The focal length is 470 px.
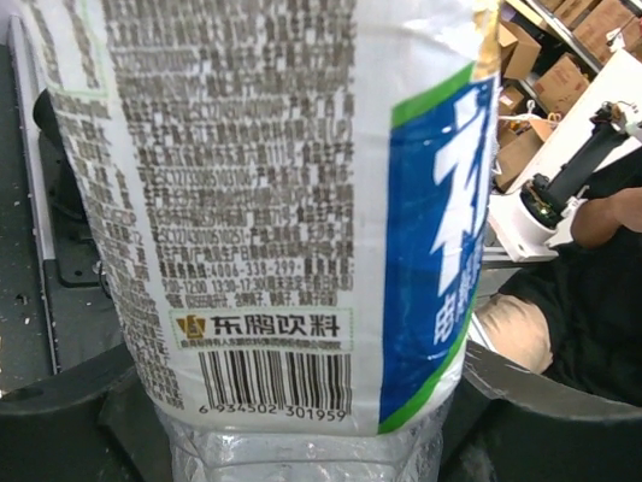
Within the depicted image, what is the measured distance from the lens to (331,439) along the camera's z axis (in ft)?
0.258

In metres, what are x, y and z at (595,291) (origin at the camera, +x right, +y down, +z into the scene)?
(0.519, 0.095, 0.891)

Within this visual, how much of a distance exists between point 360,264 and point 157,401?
0.142 ft

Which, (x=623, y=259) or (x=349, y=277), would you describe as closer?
(x=349, y=277)

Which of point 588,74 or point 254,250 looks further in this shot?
point 588,74

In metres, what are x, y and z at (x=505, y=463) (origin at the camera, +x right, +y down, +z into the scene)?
(0.028, 0.034, 0.070)

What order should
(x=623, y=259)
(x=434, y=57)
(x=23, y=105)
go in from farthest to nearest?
(x=623, y=259) → (x=23, y=105) → (x=434, y=57)

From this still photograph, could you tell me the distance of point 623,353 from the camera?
2.779 feet

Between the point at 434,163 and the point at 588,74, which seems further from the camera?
the point at 588,74

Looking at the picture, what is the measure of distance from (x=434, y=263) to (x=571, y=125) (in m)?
2.861

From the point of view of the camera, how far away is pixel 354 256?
0.061 metres

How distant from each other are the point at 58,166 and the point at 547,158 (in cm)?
266.0

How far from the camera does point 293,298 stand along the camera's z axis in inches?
2.54

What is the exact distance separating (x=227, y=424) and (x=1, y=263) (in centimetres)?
43.0

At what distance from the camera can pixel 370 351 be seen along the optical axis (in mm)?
68

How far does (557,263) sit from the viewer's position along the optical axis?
3.091 feet

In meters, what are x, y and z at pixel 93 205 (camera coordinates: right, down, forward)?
(-0.030, -0.005, 0.060)

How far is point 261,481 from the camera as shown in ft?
0.268

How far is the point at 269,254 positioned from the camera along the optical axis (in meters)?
0.061

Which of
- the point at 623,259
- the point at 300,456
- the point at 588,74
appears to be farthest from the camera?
the point at 588,74

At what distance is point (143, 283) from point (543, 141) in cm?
331.0

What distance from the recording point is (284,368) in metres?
0.070
